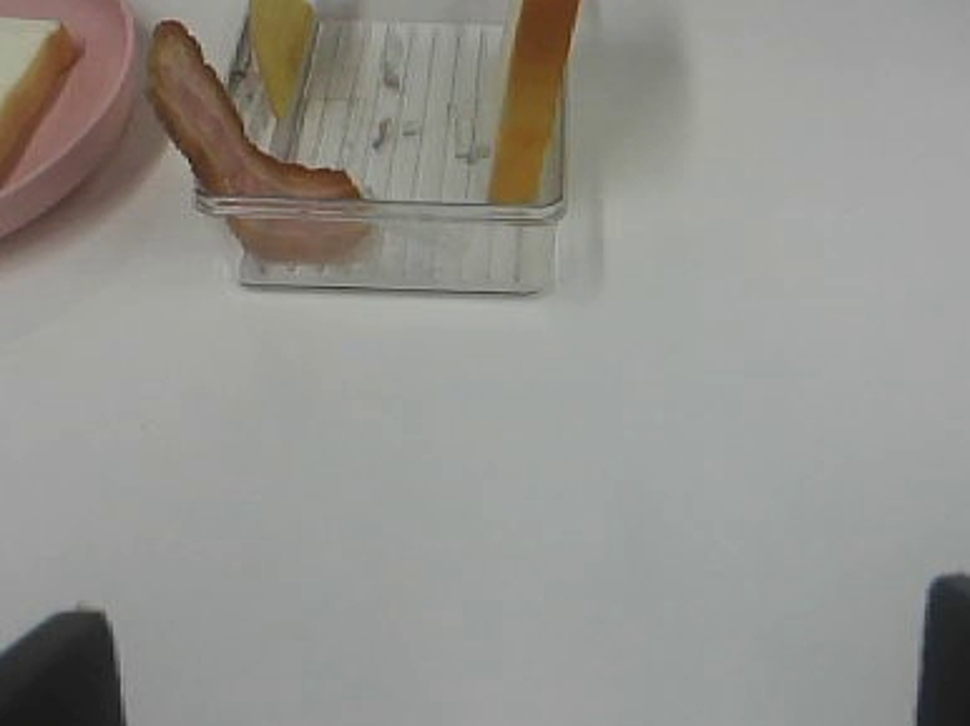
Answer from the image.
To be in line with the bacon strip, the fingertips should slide 10.0 cm to the left.
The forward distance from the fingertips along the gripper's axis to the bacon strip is 33.8 cm.
